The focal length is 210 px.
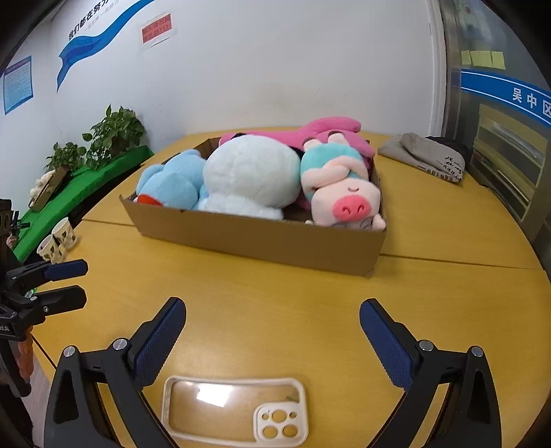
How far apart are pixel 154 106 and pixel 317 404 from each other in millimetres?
1435

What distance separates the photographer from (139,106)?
943 millimetres

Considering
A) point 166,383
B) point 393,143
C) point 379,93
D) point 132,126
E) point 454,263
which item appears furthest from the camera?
point 132,126

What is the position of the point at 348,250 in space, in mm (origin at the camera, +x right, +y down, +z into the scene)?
(92, 14, 247)

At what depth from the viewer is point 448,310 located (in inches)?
8.07

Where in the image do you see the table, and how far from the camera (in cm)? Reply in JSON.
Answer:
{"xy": [276, 289], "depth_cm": 27.4}

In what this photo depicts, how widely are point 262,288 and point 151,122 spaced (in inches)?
51.49

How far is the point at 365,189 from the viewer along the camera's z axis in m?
0.236

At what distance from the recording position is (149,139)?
1102 millimetres

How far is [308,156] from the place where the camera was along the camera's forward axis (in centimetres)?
29.8

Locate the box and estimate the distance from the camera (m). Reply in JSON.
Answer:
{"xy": [255, 238], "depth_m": 0.281}

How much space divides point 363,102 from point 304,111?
274mm

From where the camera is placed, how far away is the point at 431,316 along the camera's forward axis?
0.206 meters

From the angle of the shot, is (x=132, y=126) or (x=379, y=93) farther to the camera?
(x=132, y=126)

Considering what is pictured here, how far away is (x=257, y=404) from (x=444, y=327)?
245 mm

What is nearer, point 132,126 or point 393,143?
point 393,143

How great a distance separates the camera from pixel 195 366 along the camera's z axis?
0.199 metres

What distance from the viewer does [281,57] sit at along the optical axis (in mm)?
677

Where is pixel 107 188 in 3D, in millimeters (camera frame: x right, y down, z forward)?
(-954, -291, 931)
